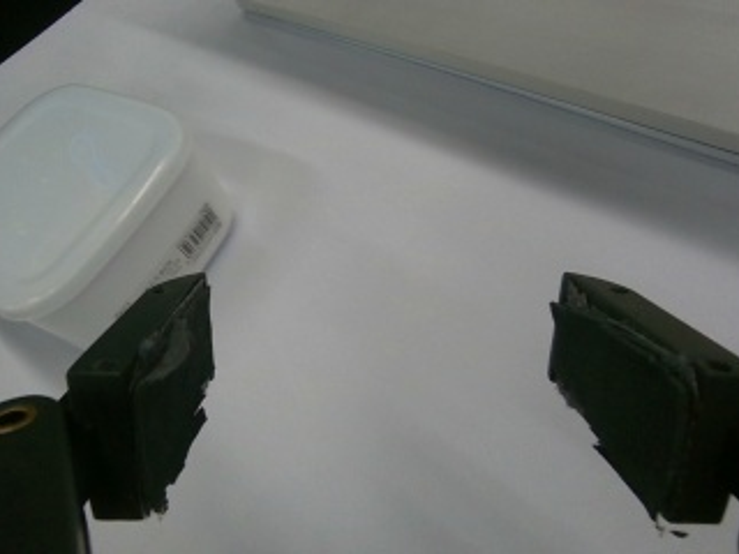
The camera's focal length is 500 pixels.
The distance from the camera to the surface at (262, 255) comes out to twenty-five centimetres.
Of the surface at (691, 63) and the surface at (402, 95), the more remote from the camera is the surface at (402, 95).
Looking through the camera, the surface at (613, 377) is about eight centimetres away.
